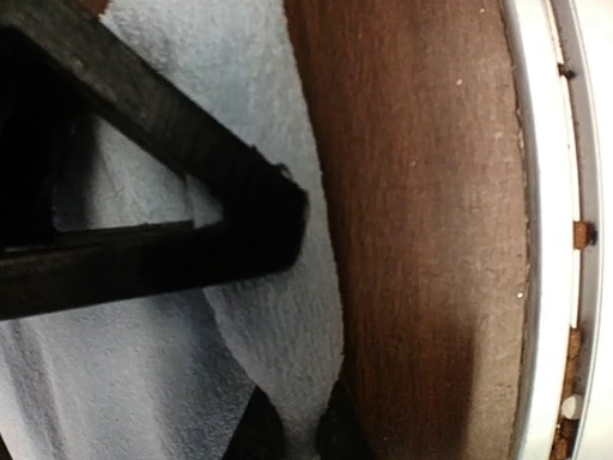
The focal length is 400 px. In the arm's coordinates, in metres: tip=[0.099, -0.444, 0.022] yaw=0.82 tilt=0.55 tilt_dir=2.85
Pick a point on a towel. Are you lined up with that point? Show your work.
Towel: at (144, 379)
Where the gripper would land: (300, 393)
Gap right in the picture ≈ -0.054 m
Gap up in the picture ≈ -0.008 m (measured in the arm's xy plane; from this camera angle, the point appears above the landing spot)
Picture right, in the arm's axes = (cos(yaw), sin(yaw)) = (cos(0.82), sin(0.82)) = (0.682, 0.731)
Picture up, in the arm's axes = (-sin(yaw), cos(yaw)) = (-0.731, 0.682)
Move = gap right × picture right + gap up × picture up = -0.054 × (0.682, 0.731) + (-0.008) × (-0.731, 0.682) = (-0.031, -0.045) m
New position = tip + move = (0.099, -0.444) + (-0.031, -0.045) = (0.068, -0.489) m
Distance to move = √((-0.031)² + (-0.045)²) = 0.055 m
Lined up (within 0.02 m)? 0.055 ≥ 0.02, so no
